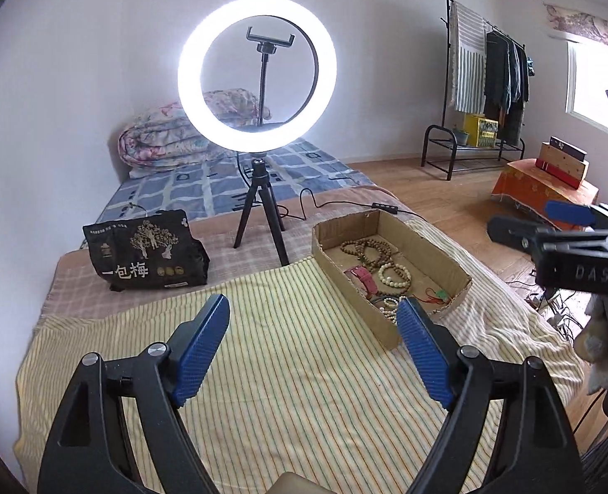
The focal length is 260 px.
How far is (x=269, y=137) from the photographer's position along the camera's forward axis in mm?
385

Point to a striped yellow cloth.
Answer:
[289, 384]

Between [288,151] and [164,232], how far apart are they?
3.115 ft

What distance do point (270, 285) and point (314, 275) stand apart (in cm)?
8.1

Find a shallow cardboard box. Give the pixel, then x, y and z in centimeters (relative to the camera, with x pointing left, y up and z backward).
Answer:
(434, 255), at (-22.9, -1.8, -40.8)

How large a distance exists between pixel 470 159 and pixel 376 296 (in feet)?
8.163

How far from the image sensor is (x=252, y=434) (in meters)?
0.235

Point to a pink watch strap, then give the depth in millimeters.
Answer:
[363,278], 363 millimeters

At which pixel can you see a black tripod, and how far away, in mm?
(259, 173), 429 mm

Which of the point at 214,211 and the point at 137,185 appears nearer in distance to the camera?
the point at 214,211

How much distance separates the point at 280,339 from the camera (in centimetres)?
35.0

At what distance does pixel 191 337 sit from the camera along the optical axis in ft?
0.261

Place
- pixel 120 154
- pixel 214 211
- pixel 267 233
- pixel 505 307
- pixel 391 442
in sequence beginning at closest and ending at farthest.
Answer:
pixel 391 442
pixel 505 307
pixel 267 233
pixel 214 211
pixel 120 154

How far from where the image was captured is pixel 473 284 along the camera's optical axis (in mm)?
407

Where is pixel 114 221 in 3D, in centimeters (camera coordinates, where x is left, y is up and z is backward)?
(33.1, 3.8, -35.4)

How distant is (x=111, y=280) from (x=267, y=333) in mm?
332

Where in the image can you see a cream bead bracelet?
[395, 276]

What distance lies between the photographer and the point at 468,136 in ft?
5.649

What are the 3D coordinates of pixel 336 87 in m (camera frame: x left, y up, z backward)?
(-0.231, 1.142, -1.573)

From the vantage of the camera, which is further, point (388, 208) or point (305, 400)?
point (388, 208)

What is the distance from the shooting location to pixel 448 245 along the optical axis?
1.638ft

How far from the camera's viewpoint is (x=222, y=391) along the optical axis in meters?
0.280

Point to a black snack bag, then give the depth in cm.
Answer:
[144, 251], 39.1 cm
